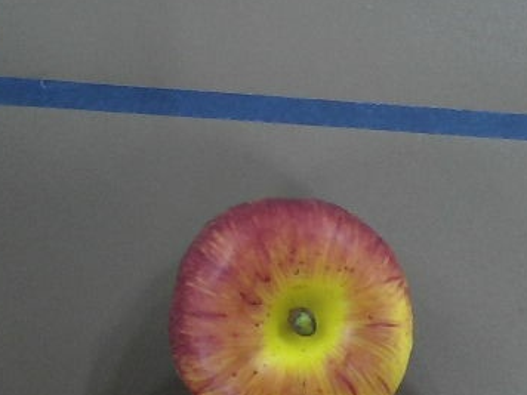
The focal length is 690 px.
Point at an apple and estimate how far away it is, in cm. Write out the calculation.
Position in the image: (292, 305)
Endpoints: (171, 315), (411, 300)
Apparent size = sqrt((411 - 171)^2 + (315 - 300)^2) = 240 px
Actual size: about 6.5 cm
Depth = focal length * actual size / apparent size = 690 * 6.5 / 240 = 18.7 cm
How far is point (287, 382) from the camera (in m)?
0.18
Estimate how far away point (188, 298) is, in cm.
18.2
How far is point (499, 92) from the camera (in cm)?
25.3
